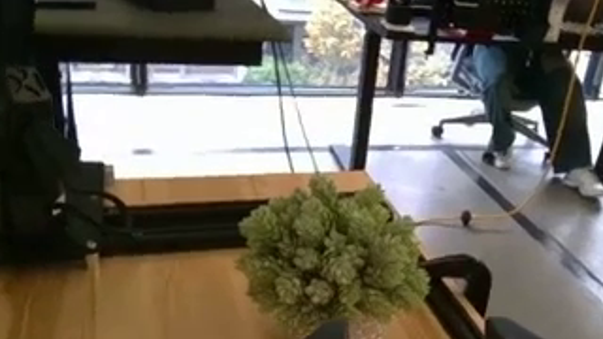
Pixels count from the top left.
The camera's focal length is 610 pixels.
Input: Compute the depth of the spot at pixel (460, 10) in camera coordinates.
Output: Maybe 236.6 cm.
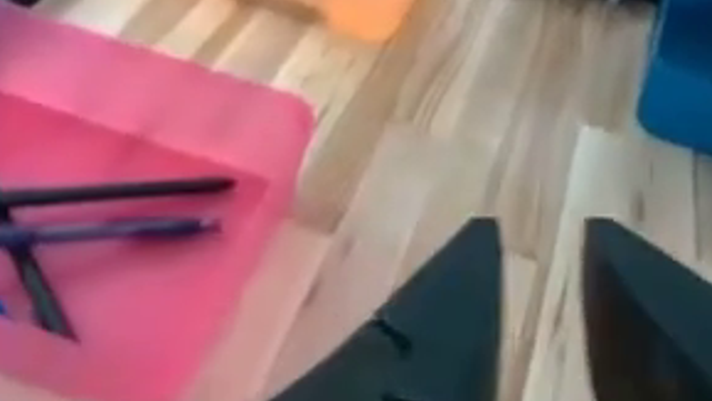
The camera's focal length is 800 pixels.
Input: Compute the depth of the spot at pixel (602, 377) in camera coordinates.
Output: Maybe 9.2 cm.
